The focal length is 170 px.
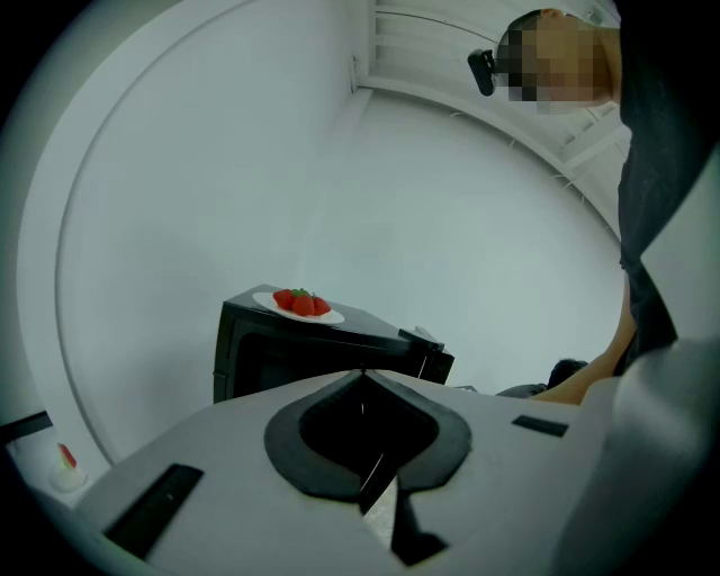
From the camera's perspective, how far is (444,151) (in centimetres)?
96.5

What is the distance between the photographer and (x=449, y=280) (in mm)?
963

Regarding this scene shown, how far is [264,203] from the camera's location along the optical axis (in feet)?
2.23

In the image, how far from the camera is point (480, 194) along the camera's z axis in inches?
37.85

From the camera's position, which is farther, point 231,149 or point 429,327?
point 429,327

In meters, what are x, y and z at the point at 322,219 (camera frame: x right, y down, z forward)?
(-0.233, -0.402, 0.964)

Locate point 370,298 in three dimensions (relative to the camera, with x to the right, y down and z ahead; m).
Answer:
(0.054, 0.068, 0.966)

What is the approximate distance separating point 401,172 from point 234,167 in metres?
0.94

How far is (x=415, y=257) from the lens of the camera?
0.97 meters

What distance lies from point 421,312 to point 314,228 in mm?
805

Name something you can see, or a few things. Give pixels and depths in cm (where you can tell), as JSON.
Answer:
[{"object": "fridge", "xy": [280, 350]}, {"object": "strawberry plate", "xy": [298, 304], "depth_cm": 23.7}]

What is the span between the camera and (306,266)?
0.96 m

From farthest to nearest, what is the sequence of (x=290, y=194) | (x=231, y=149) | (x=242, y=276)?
1. (x=290, y=194)
2. (x=242, y=276)
3. (x=231, y=149)

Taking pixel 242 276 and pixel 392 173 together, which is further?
pixel 392 173

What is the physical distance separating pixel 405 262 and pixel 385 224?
0.26 meters

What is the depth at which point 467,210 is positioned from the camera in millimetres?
963

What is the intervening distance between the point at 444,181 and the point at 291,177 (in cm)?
96.1

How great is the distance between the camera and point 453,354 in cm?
95.8
